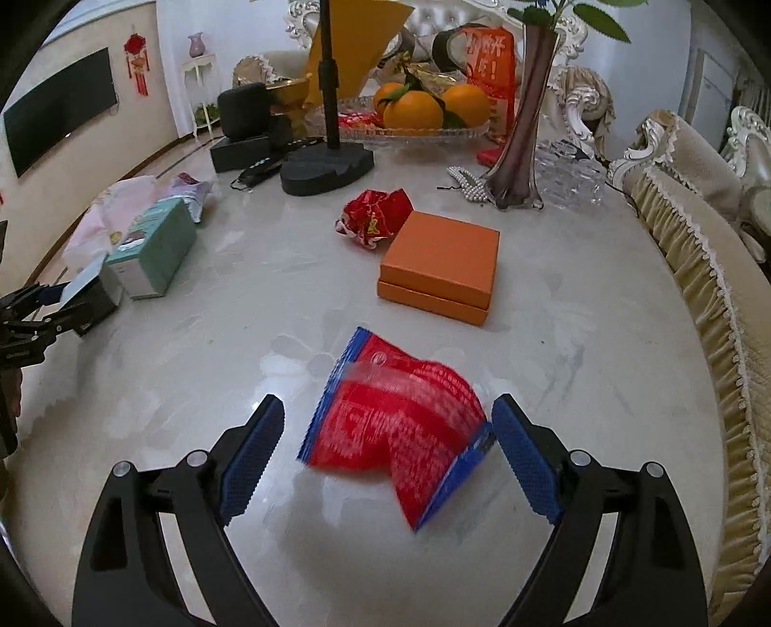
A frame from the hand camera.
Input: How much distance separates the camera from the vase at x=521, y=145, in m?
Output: Roughly 0.239 metres.
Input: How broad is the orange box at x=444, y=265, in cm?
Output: About 6.9 centimetres, judging by the image.
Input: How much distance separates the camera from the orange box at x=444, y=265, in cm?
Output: Looks like 17.5 centimetres.
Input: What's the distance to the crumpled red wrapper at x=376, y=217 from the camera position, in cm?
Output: 20.6 centimetres or so.
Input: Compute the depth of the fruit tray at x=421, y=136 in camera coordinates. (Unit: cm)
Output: It's 31.2 centimetres away.
